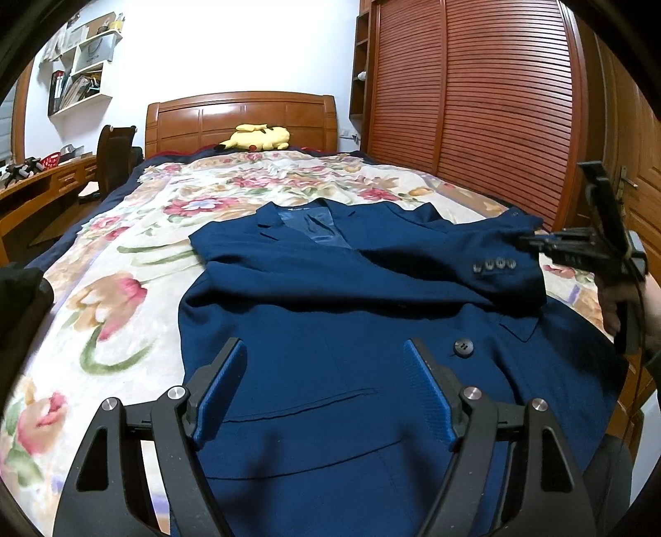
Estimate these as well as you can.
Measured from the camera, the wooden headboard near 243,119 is 145.5 centimeters away.
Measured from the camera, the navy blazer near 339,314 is 24.5 centimeters away.
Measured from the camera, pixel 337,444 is 12.9 centimeters away.
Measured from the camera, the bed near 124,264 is 31.8 centimeters away.
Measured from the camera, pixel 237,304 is 24.3 centimeters away.
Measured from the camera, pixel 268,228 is 45.1 centimeters away.
